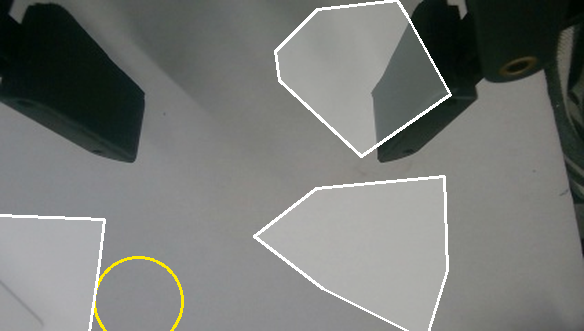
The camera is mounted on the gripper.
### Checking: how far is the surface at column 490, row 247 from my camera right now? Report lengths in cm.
19.7 centimetres

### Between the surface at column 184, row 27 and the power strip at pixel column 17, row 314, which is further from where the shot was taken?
The power strip at pixel column 17, row 314

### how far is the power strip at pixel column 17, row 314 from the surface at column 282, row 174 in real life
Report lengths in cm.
18.9 centimetres

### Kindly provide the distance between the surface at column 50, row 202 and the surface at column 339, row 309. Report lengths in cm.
19.5 centimetres

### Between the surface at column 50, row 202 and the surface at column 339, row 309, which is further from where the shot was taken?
The surface at column 339, row 309

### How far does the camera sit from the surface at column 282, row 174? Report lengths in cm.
14.5 centimetres

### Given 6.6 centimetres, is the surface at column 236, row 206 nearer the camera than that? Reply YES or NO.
NO

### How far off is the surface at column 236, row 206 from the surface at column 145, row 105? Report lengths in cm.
6.4 centimetres

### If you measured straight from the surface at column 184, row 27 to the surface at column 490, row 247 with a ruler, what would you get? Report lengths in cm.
21.8 centimetres

